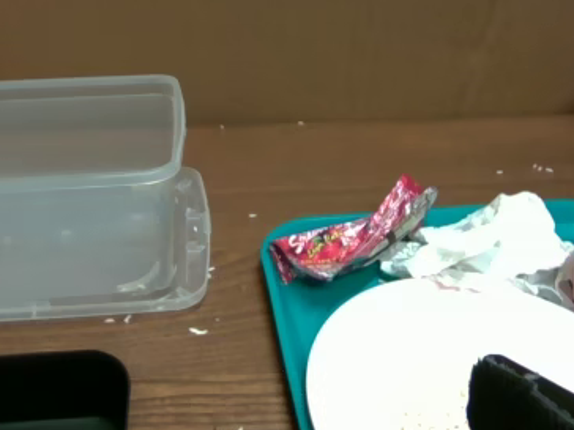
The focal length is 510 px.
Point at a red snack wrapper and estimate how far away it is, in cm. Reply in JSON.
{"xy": [317, 254], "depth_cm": 36.5}
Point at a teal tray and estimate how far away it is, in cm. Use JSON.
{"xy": [305, 301], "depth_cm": 34.7}
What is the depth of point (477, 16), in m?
0.57
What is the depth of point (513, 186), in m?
0.49
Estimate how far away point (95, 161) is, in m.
0.46
